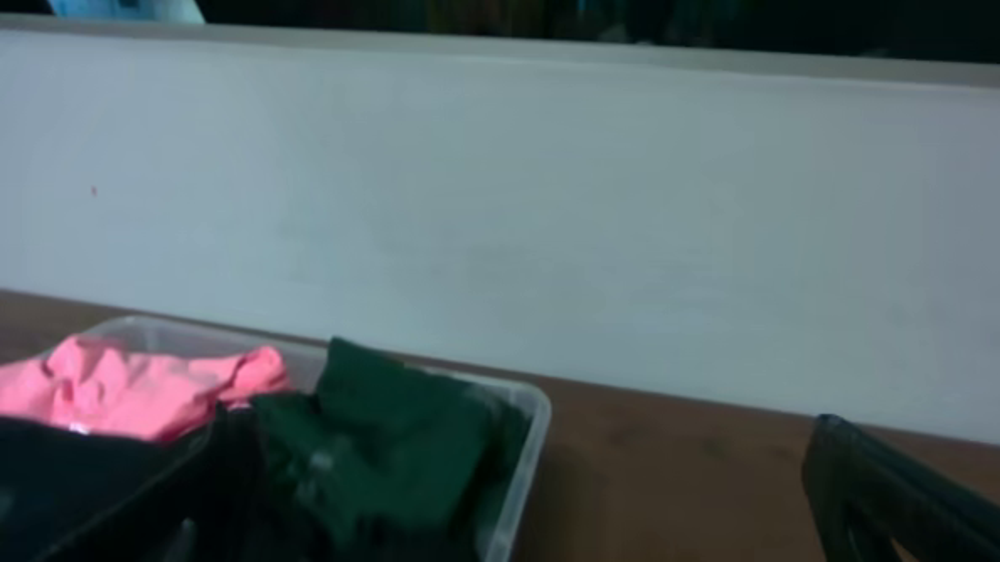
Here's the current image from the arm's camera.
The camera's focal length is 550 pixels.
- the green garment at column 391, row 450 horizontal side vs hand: Left.
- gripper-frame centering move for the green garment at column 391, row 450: Left by 9 cm, down by 18 cm.
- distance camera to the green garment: 33 cm.
